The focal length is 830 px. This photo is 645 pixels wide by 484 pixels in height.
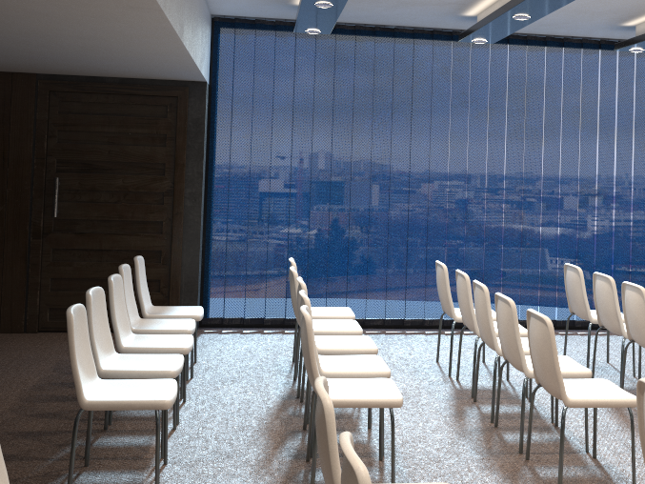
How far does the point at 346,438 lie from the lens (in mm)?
2390

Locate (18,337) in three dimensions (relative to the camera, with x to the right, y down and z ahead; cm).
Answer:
(-277, 85, 806)

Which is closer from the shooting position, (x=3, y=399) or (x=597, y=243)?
(x=3, y=399)

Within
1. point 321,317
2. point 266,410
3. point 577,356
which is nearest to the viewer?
point 266,410

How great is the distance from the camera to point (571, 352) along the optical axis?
7884 millimetres

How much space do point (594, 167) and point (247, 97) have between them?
12.4 ft

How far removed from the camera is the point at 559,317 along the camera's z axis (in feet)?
29.1

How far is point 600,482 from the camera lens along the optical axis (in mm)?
4594

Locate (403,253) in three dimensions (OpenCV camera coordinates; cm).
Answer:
(84, 12, 871)

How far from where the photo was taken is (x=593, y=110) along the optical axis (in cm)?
873

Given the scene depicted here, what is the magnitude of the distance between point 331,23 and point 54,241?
3.39m

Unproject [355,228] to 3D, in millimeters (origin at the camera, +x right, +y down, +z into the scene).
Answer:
(346, -147, 8633)

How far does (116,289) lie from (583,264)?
5.17 m

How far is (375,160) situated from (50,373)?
368cm

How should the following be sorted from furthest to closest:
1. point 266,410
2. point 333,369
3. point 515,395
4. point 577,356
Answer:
point 577,356 > point 515,395 > point 266,410 > point 333,369

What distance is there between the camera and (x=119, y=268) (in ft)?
20.1

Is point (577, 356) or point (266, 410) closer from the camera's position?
point (266, 410)

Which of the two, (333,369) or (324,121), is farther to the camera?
(324,121)

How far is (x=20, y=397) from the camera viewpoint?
20.0 feet

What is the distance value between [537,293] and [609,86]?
7.78ft

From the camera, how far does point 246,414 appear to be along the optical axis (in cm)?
575

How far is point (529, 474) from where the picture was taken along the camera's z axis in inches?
185

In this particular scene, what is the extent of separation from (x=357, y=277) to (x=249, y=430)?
3.46 metres
